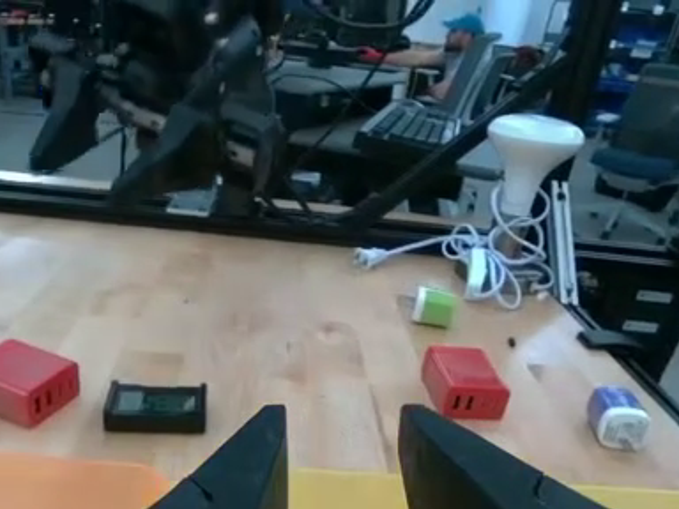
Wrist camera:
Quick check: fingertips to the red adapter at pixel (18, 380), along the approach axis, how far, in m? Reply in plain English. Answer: Looking down the gripper's axis, the fingertips are behind the red adapter at pixel (18, 380) by 0.213 m.
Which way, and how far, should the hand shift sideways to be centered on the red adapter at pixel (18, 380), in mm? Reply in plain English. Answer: To be in line with the red adapter at pixel (18, 380), the fingertips should slide 172 mm to the left.
